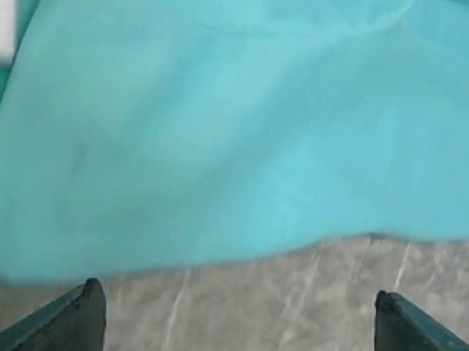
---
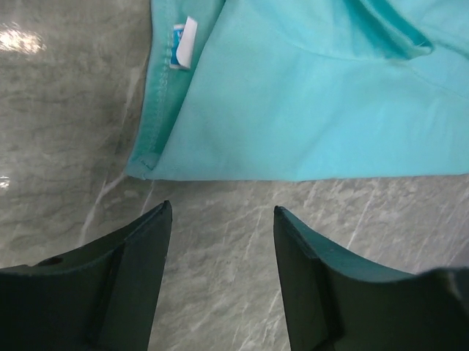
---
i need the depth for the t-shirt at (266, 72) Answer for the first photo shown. 29.2 cm
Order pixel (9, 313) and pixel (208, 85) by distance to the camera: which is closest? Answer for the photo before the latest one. Pixel (9, 313)
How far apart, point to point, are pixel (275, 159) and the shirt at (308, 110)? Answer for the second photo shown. 4.7 cm
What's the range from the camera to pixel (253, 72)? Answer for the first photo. 28.7 cm
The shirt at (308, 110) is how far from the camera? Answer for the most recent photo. 22.6 cm
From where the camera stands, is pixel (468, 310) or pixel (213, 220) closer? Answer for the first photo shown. Pixel (213, 220)
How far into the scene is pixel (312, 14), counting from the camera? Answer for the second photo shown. 20.5 cm
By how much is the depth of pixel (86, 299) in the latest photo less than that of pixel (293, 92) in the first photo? 24.8 cm
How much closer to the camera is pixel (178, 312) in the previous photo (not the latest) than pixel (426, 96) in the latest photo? 7.2 cm
